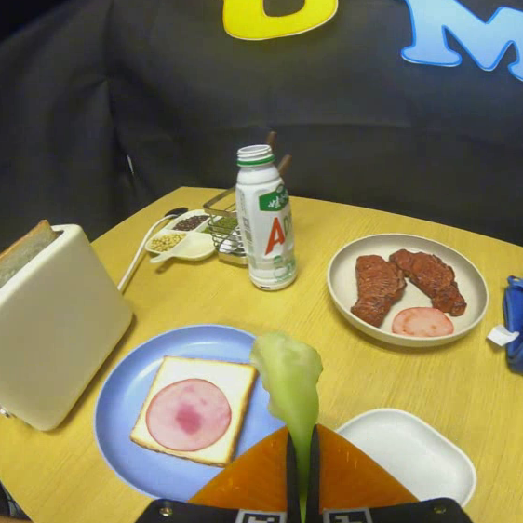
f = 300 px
The white bottle less wide than 95 mm? Format: JSON
=> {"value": true}
